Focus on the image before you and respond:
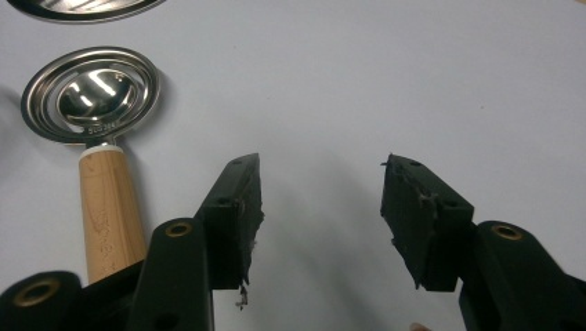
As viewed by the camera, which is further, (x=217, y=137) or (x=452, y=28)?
(x=452, y=28)

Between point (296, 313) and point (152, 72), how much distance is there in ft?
0.528

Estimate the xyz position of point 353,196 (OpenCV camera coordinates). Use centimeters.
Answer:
(3.3, 1.7, 16.3)

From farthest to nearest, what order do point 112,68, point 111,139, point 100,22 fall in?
point 100,22, point 112,68, point 111,139

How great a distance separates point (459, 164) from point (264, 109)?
0.398 feet

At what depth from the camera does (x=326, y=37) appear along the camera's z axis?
0.225 meters

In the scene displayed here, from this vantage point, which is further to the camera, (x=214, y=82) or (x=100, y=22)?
(x=100, y=22)

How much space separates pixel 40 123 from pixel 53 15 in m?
0.114

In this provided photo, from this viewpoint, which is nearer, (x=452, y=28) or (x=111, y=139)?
(x=111, y=139)

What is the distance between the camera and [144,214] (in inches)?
5.99

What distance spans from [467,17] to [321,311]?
255 mm

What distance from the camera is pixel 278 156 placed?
0.173 meters

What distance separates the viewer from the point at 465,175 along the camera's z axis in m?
0.172

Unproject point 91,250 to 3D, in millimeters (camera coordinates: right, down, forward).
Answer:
(-84, 36, 125)

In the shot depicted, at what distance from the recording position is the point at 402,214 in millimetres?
86

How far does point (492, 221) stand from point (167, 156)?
0.155 meters

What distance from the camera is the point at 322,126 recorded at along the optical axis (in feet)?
0.606

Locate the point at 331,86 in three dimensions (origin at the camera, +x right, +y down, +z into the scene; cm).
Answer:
(2.6, -5.3, 20.1)

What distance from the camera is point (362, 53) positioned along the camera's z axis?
219 millimetres

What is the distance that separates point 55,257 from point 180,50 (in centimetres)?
14.7

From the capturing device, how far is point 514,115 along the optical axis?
0.644ft

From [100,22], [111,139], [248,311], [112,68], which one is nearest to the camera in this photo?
[248,311]

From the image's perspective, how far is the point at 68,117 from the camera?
16.8cm
